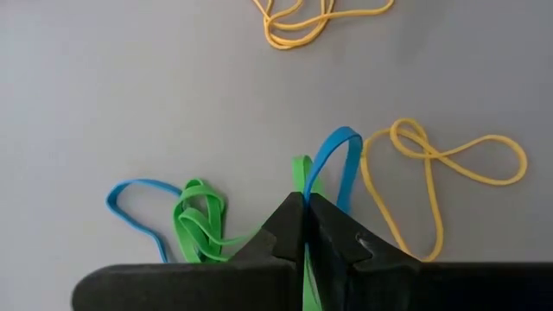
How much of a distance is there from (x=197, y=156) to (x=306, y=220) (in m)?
0.103

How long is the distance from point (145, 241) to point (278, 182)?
0.084 metres

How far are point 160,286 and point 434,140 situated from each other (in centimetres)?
15.4

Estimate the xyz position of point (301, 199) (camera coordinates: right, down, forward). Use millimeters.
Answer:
(8, 14, 98)

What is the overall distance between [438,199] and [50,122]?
0.248 metres

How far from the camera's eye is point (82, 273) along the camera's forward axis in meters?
0.162

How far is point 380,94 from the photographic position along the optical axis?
6.33 inches

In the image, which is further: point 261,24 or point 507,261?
point 261,24

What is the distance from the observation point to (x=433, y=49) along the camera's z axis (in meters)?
0.162

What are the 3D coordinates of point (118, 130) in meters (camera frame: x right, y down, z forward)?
(-0.104, -0.018, 0.180)

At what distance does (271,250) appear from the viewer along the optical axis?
2.49 inches

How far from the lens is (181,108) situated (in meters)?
0.177

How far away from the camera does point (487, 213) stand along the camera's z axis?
0.139 m

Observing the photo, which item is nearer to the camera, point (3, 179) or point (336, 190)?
point (336, 190)

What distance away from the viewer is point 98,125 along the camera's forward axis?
18.4 centimetres

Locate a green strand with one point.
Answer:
[301,173]

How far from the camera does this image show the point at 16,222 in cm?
17.6
